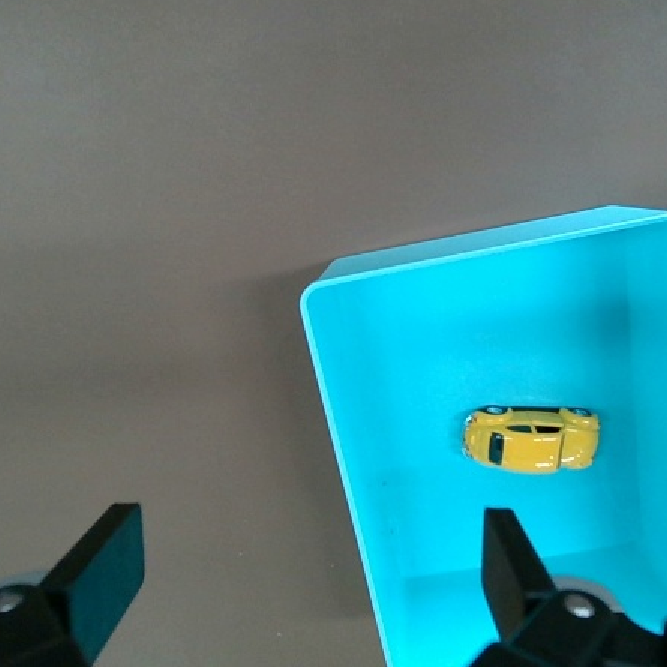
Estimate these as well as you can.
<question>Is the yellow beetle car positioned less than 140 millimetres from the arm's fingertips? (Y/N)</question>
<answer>N</answer>
